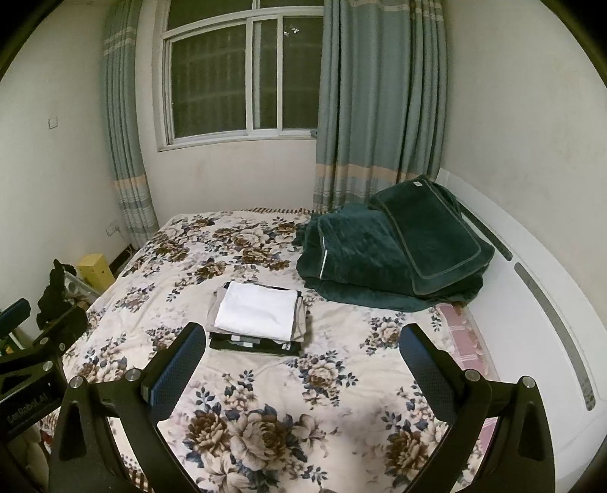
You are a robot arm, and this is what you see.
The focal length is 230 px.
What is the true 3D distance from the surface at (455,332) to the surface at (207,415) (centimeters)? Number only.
103.0
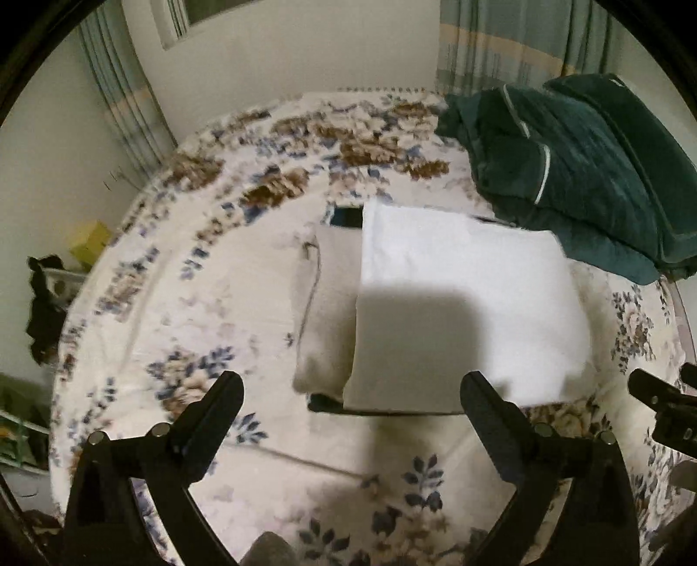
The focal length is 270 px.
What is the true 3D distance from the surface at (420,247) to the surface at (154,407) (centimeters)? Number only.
46.0
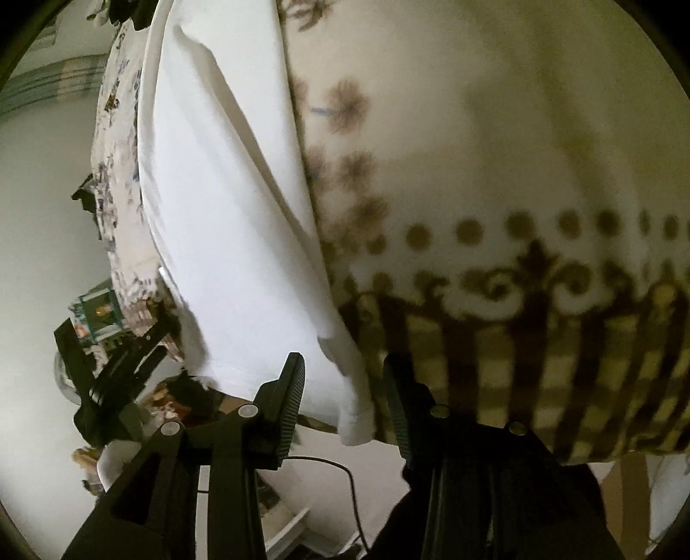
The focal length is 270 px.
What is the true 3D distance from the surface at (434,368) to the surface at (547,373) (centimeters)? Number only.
5.4
